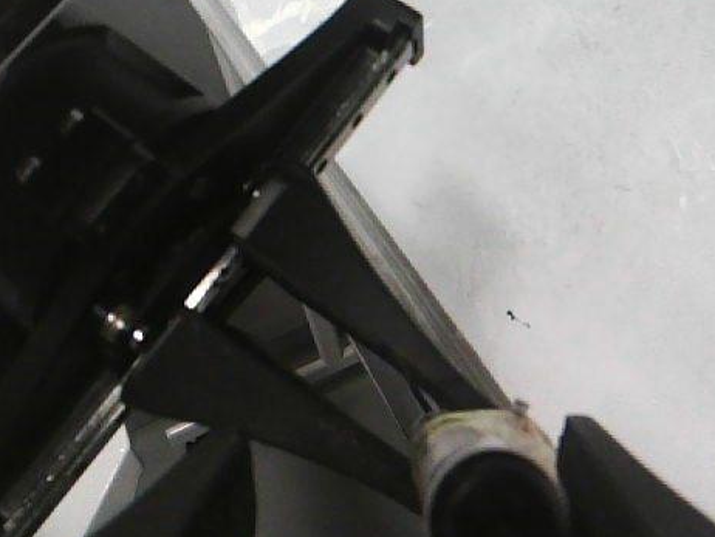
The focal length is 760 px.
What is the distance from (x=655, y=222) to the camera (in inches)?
9.19

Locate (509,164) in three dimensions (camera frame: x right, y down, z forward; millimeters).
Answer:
(59, -40, 288)

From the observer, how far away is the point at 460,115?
1.040 feet

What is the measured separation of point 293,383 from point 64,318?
0.158ft

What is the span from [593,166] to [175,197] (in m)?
0.155

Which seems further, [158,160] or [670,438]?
[670,438]

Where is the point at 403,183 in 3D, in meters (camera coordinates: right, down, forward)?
(0.021, -0.038, 0.338)

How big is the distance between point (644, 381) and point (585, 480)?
146 millimetres

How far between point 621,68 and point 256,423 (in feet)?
0.591

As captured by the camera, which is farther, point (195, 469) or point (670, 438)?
point (670, 438)

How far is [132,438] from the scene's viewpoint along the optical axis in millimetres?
425

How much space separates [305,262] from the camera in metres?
0.155

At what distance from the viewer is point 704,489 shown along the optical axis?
207mm

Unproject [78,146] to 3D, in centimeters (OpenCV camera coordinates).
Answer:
(-5.6, -2.5, 15.7)

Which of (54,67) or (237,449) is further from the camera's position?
(54,67)

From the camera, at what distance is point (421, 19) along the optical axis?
0.604ft

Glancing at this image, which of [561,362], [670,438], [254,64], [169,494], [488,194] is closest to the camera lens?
[169,494]

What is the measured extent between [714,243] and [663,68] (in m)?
0.062

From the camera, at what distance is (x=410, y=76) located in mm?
350

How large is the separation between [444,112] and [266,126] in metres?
0.175

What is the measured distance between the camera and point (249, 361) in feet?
0.494

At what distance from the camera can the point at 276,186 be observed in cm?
15.8

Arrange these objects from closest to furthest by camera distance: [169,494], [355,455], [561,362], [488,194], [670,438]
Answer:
[169,494], [355,455], [670,438], [561,362], [488,194]
